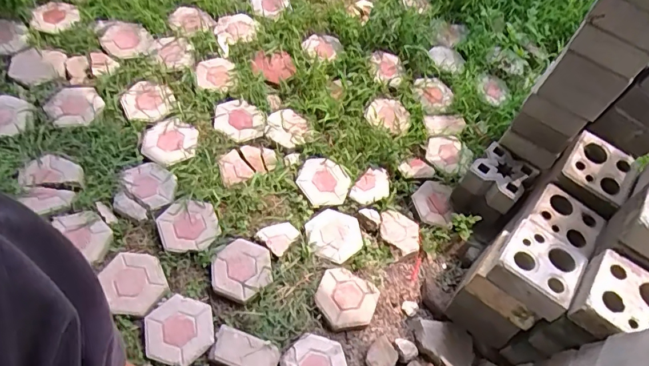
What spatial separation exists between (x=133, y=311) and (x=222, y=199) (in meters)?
0.45

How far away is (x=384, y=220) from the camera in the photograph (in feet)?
5.39

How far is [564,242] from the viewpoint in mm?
1252

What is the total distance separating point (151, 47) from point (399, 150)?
108.1 cm

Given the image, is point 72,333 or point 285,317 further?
point 285,317

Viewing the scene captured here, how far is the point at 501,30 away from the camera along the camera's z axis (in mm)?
2114

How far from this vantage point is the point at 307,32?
2165mm

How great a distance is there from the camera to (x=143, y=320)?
1355 millimetres

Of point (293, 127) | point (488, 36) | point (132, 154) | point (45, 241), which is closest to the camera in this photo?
point (45, 241)

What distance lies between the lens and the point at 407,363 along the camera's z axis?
1394mm

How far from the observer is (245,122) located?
1.74 m

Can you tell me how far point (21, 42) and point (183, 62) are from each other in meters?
0.55

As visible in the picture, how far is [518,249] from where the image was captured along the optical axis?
3.932ft

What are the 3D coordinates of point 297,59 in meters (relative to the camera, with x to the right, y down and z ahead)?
(-0.118, -0.545, 1.964)

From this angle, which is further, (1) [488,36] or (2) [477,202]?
(1) [488,36]

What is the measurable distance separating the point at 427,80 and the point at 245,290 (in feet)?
4.02

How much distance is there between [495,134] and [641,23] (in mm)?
722

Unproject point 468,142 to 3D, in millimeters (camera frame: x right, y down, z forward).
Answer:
(608, -170, 1870)

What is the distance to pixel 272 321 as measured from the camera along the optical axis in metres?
1.40

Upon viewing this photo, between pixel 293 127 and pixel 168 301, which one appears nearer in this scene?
pixel 168 301

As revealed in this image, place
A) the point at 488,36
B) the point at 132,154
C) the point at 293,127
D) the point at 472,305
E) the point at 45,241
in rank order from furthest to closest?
the point at 488,36 > the point at 293,127 > the point at 132,154 > the point at 472,305 > the point at 45,241

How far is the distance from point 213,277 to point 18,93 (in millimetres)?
945

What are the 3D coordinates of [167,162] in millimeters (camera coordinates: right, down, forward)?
(-586, -78, 1659)
